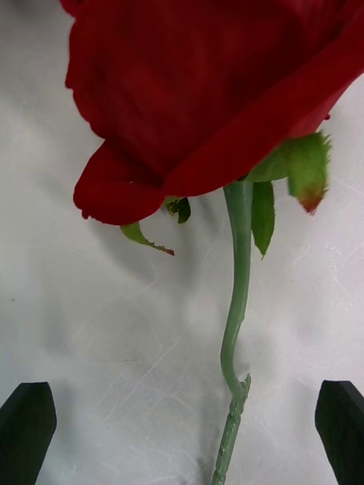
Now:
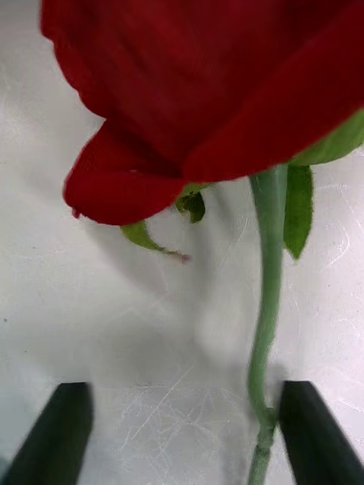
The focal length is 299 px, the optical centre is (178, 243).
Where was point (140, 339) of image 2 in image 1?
[130, 320]
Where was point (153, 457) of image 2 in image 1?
[137, 424]
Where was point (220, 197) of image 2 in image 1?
[203, 201]
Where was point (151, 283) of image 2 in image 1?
[141, 272]
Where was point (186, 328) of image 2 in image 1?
[170, 312]
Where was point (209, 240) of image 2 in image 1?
[193, 237]
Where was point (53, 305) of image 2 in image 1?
[56, 287]
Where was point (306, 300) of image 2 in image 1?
[273, 292]
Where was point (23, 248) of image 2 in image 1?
[32, 237]
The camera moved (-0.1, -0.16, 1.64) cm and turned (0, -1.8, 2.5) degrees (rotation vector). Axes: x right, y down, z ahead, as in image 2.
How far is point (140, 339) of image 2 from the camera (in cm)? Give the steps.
Same point in image 1: (130, 320)
Lens distortion: small
Without the rotation = (130, 320) rotated by (0, 1.8, -2.5) degrees = (143, 321)
Disparity in y = 321 - 339 = -18 px
Pixels from centre = 321 - 243 = 78 px
Depth = (focal length * move down - pixels from centre * move ahead) / disparity = (299 * (-0.16) - 78 * 1.64) / (-18) = (-47.84 - 127.92) / (-18) = -175.76 / (-18) = 9.8 cm
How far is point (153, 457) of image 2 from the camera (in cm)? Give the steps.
Same point in image 1: (137, 424)
Lens distortion: small
Without the rotation = (137, 424) rotated by (0, 1.8, -2.5) degrees = (154, 425)
Disparity in y = 425 - 457 = -32 px
Pixels from centre = 425 - 243 = 182 px
Depth = (focal length * move down - pixels from centre * move ahead) / disparity = (299 * (-0.16) - 182 * 1.64) / (-32) = (-47.84 - 298.48) / (-32) = -346.32 / (-32) = 10.8 cm
